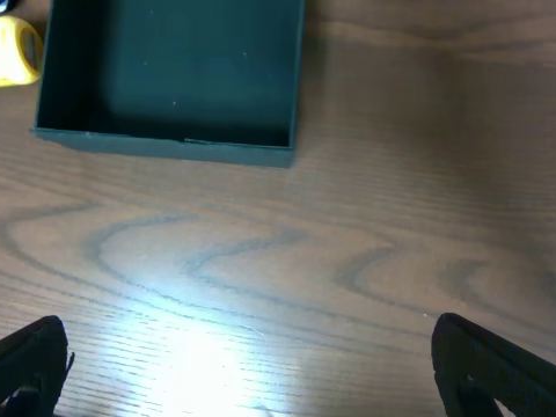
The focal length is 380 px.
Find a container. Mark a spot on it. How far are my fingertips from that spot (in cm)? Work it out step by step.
Where the fingertips would meet: at (242, 344), depth ≈ 9.5 cm
Container: at (170, 80), depth ≈ 35.6 cm
Forward = object depth - fingertip depth = 35.6 - 9.5 = 26.1 cm
Right of the fingertips ≈ -6.8 cm
Down from the fingertips ≈ -15.5 cm
Straight-line distance = √(forward² + right² + down²) = √(26.1² + (-6.8)² + (-15.5)²) = 31.1 cm
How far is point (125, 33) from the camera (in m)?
0.36
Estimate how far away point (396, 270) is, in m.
0.33
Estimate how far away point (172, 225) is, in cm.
34.9
